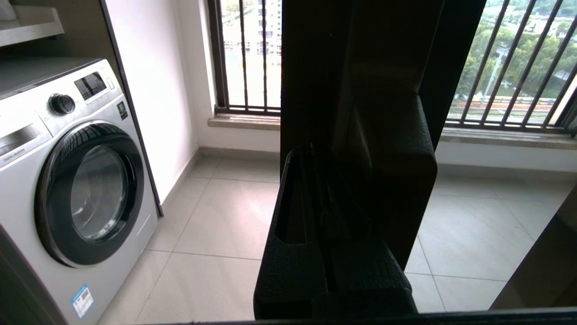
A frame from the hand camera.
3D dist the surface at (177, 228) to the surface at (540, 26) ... 2.4 metres
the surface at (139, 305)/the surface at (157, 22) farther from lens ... the surface at (157, 22)
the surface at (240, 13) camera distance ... 1.8 metres
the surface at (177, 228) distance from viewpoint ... 1.5 metres
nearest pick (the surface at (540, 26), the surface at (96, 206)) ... the surface at (96, 206)
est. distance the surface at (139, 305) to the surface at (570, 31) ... 2.8 metres
